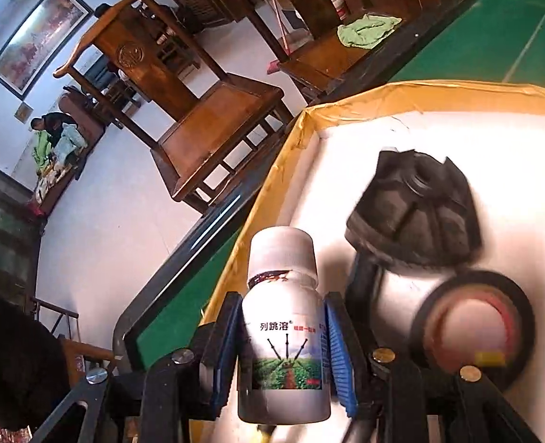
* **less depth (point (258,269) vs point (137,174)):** point (258,269)
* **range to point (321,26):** 764 mm
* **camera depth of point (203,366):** 75 mm
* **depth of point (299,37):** 1819 mm
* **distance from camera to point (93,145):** 3510 mm
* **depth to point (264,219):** 165 mm
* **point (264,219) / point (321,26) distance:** 872 mm
